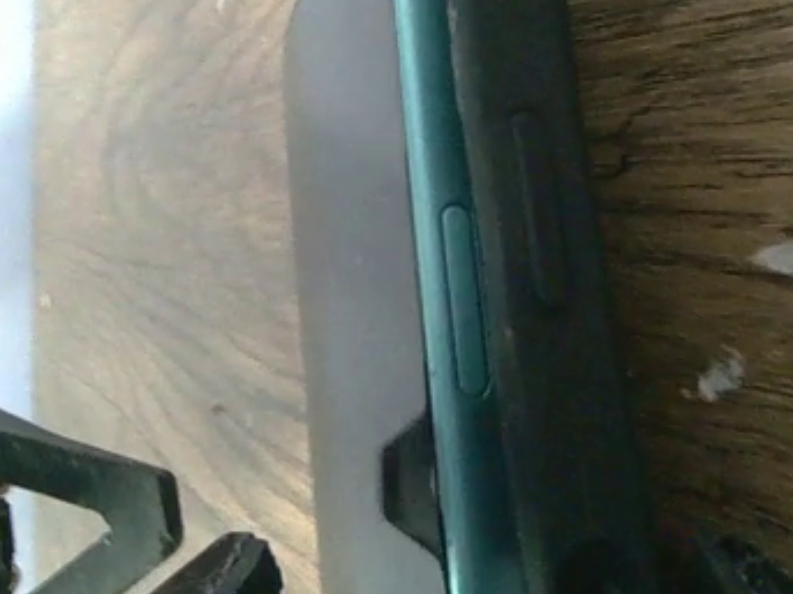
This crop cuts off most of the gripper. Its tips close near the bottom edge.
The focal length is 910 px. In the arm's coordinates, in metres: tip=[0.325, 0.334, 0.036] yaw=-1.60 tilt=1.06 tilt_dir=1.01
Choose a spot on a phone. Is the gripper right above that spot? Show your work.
Phone: pixel (431, 174)
Where the gripper would land: (484, 591)
Gap right in the picture ~ 0.011 m, after correcting for the viewing angle (in raw pixels, the point is left of the landing spot)
Gap up in the picture ~ 0.042 m
Picture right, in the arm's axes = (cos(yaw), sin(yaw)) = (cos(-1.60), sin(-1.60)) = (-0.029, -1.000)
Picture up, in the arm's axes = (-sin(yaw), cos(yaw)) = (1.000, -0.029)
Move = gap right * picture right + gap up * picture up = 0.011 * (-0.029, -1.000) + 0.042 * (1.000, -0.029) = (0.042, -0.012) m
New position = tip + move = (0.325, 0.334) + (0.042, -0.012) = (0.367, 0.322) m
Distance to move = sqrt(0.042**2 + (-0.012)**2) = 0.044 m
Lined up (within 0.02 m)? 0.044 >= 0.02, so no
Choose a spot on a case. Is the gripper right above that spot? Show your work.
Case: pixel (532, 174)
Where the gripper would land: (484, 591)
Gap right in the picture ~ 0.018 m
Gap up in the picture ~ 0.043 m
Picture right, in the arm's axes = (cos(yaw), sin(yaw)) = (cos(-1.60), sin(-1.60)) = (-0.029, -1.000)
Picture up, in the arm's axes = (-sin(yaw), cos(yaw)) = (1.000, -0.029)
Move = gap right * picture right + gap up * picture up = 0.018 * (-0.029, -1.000) + 0.043 * (1.000, -0.029) = (0.042, -0.019) m
New position = tip + move = (0.325, 0.334) + (0.042, -0.019) = (0.367, 0.315) m
Distance to move = sqrt(0.042**2 + (-0.019)**2) = 0.046 m
Lined up (within 0.02 m)? 0.046 >= 0.02, so no
